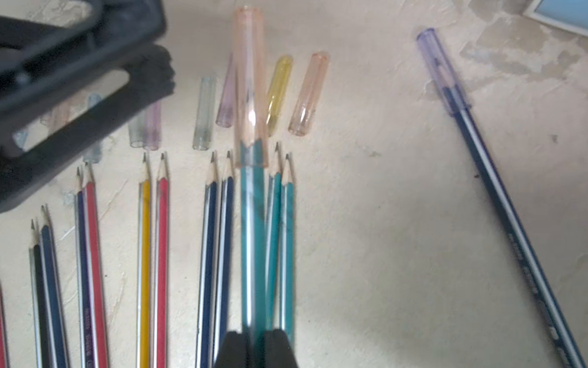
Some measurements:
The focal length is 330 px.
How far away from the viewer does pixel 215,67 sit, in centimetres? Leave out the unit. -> 22.0
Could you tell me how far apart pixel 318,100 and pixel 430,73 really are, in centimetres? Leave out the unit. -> 6.2
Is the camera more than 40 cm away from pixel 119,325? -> no
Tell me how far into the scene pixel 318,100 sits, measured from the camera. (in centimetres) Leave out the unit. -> 20.4
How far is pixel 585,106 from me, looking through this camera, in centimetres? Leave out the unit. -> 18.1
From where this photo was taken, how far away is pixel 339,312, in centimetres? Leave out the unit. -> 18.1
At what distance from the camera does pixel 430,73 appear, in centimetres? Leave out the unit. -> 19.2
